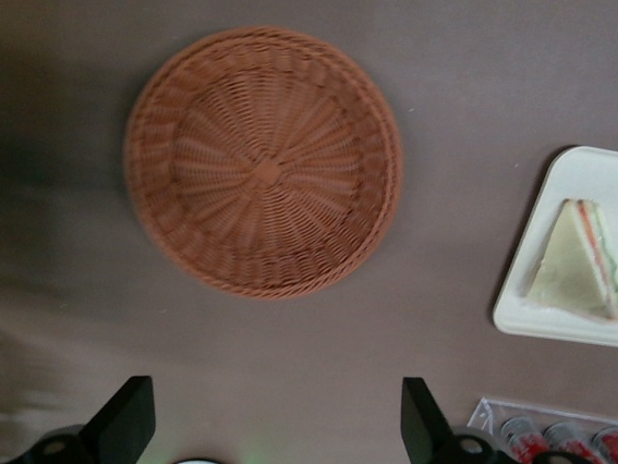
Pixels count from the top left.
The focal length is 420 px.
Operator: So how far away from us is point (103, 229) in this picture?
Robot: Depth: 20.9 in.
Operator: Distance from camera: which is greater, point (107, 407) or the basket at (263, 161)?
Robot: Farther: the basket at (263, 161)
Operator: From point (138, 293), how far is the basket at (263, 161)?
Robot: Roughly 10.0 in.
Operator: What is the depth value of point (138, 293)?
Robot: That's 22.3 in.
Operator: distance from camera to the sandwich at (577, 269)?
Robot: Looks like 19.8 in.
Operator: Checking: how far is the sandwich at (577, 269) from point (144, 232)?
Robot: About 21.0 in, straight-line.
